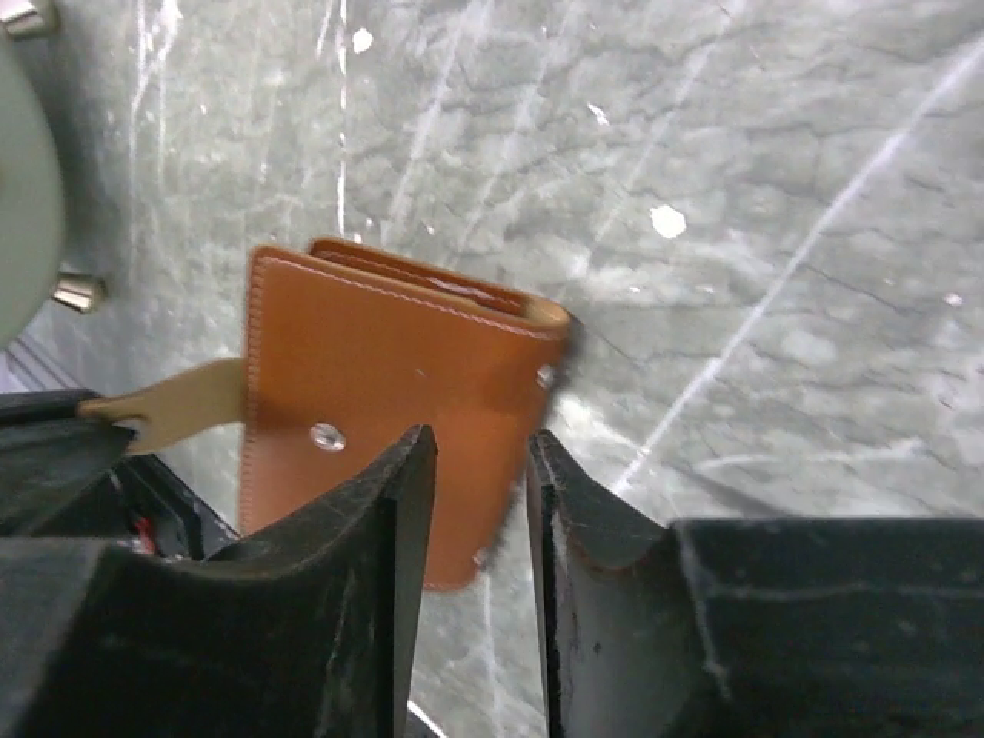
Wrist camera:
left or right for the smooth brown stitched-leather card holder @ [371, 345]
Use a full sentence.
With respect to the fingers, the smooth brown stitched-leather card holder @ [371, 345] is located on the left.
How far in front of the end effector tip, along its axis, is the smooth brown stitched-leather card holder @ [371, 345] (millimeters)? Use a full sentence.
Moving straight along its axis, the tool tip reaches the level of the smooth brown stitched-leather card holder @ [371, 345] after 20 millimeters.
